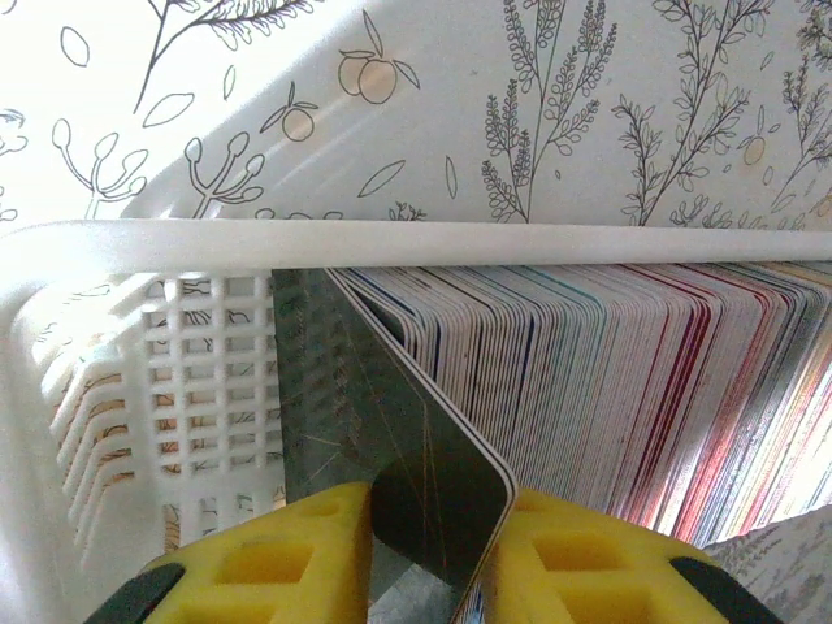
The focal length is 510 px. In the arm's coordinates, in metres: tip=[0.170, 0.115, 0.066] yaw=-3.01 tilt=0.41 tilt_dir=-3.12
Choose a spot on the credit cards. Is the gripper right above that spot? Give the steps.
Credit cards: pixel (611, 377)
Spot straight below the gripper: (426, 505)
Gap right in the image: about 0.040 m
Gap up in the image: about 0.017 m
Image right, in the arm's axes = (cos(yaw), sin(yaw)) = (cos(-3.01), sin(-3.01)) = (-0.991, -0.131)
Image up, in the arm's axes = (-sin(yaw), cos(yaw)) = (0.131, -0.991)
Move = gap right * image right + gap up * image up = 0.040 * (-0.991, -0.131) + 0.017 * (0.131, -0.991) = (-0.037, -0.022) m
Target = tip + move = (0.170, 0.115) + (-0.037, -0.022) = (0.133, 0.093) m
Length of the move = sqrt((-0.037)^2 + (-0.022)^2) = 0.043 m
Lined up (within 0.02 m)? 0.043 >= 0.02, so no
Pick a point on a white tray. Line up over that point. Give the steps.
White tray: pixel (391, 242)
Spot straight below the gripper: (426, 505)
Gap right in the image: about 0.001 m
Gap up in the image: about 0.045 m
Image right, in the arm's axes = (cos(yaw), sin(yaw)) = (cos(-3.01), sin(-3.01)) = (-0.991, -0.131)
Image up, in the arm's axes = (-sin(yaw), cos(yaw)) = (0.131, -0.991)
Move = gap right * image right + gap up * image up = 0.001 * (-0.991, -0.131) + 0.045 * (0.131, -0.991) = (0.005, -0.045) m
Target = tip + move = (0.170, 0.115) + (0.005, -0.045) = (0.175, 0.070) m
Length of the move = sqrt(0.005^2 + (-0.045)^2) = 0.045 m
Lined up before moving (within 0.02 m)? 0.045 >= 0.02, so no
